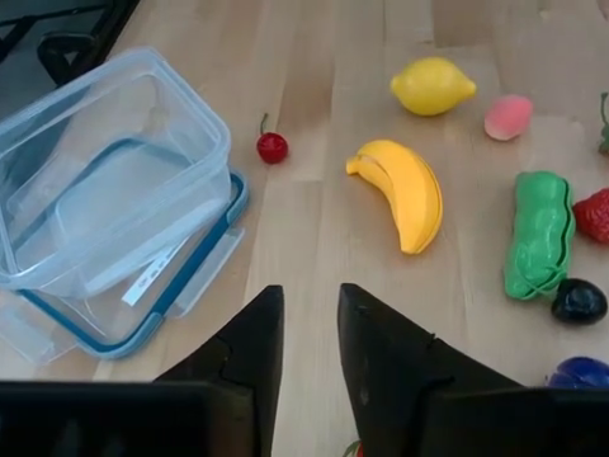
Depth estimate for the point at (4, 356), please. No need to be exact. 11 inches
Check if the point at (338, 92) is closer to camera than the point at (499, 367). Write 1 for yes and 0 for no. 0
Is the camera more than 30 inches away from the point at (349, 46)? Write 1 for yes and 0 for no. 0
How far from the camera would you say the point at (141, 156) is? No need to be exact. 14 inches
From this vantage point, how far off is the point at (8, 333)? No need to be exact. 11 inches
